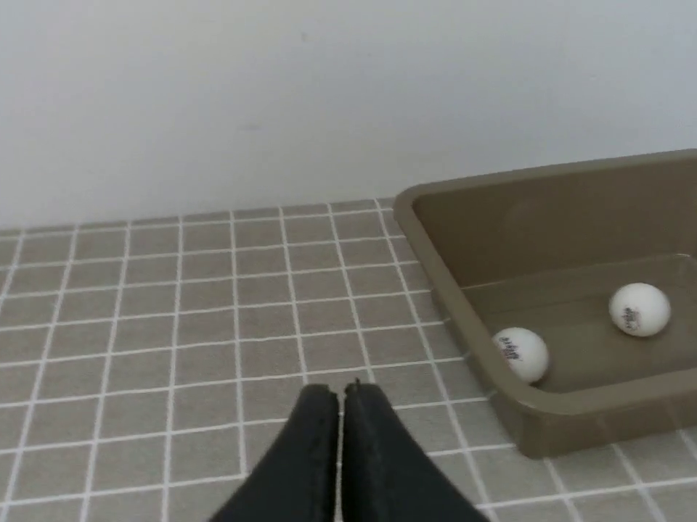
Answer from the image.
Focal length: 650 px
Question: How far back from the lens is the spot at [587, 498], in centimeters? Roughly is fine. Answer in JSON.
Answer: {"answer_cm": 39}

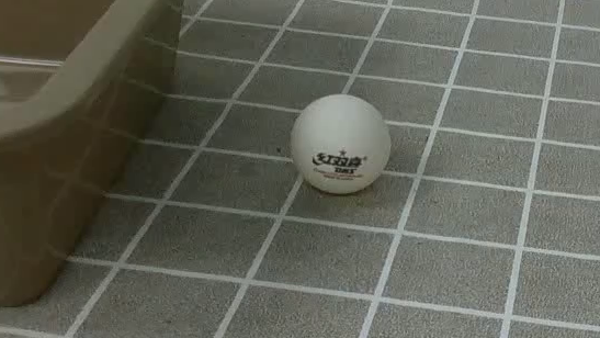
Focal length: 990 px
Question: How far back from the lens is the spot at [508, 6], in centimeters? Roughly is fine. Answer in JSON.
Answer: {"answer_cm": 59}

